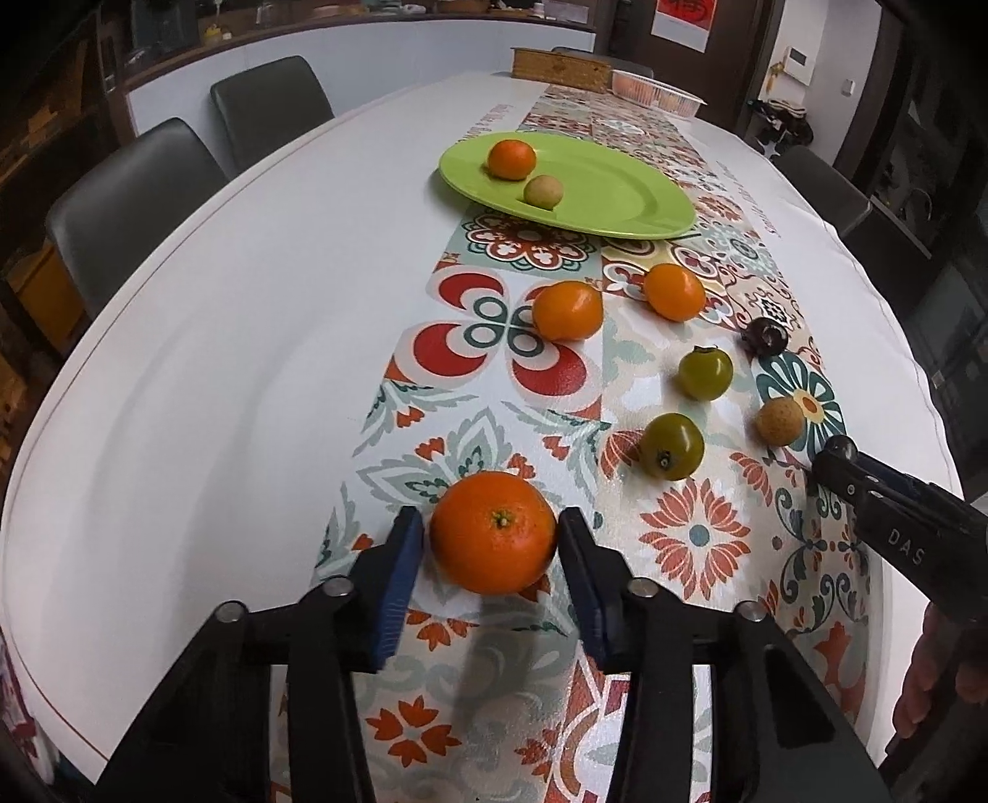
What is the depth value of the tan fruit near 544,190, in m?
about 0.230 meters
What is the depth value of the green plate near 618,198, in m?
about 0.273 meters
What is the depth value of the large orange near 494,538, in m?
about 0.103 meters
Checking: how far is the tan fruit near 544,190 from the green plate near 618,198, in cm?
about 8.9 centimeters
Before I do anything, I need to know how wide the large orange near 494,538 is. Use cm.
about 3.9 centimeters
